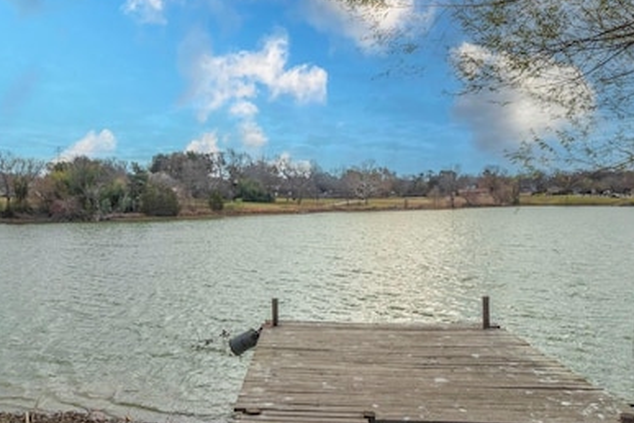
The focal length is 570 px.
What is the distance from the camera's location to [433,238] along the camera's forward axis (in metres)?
40.5

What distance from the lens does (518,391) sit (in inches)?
243

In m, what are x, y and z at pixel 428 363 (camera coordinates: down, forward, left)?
(1.92, 7.23, -1.40)

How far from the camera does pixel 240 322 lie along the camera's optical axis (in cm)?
1554

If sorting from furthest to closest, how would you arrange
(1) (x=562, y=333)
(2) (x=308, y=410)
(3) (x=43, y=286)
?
(3) (x=43, y=286), (1) (x=562, y=333), (2) (x=308, y=410)

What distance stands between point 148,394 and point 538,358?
21.5 ft

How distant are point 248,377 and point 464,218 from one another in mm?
60361

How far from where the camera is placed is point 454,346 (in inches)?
314

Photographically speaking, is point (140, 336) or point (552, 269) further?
point (552, 269)

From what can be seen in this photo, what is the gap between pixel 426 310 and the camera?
1667cm

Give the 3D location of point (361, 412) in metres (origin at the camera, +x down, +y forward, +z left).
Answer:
(1.96, 5.57, -0.43)

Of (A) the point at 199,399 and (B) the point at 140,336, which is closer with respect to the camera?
(A) the point at 199,399

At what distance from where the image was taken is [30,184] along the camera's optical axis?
6804 centimetres

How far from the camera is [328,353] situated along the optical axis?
776cm

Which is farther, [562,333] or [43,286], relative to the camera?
[43,286]

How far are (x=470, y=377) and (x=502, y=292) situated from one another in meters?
13.1

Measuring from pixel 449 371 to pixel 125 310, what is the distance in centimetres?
1270

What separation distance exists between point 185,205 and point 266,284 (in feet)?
189

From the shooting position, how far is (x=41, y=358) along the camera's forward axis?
12397 millimetres

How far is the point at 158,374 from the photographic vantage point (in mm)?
11139

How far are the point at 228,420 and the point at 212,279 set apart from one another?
1472 centimetres

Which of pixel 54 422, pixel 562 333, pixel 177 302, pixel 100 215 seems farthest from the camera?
pixel 100 215

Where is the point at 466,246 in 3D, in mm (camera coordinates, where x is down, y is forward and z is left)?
(2099, 33843, -8743)
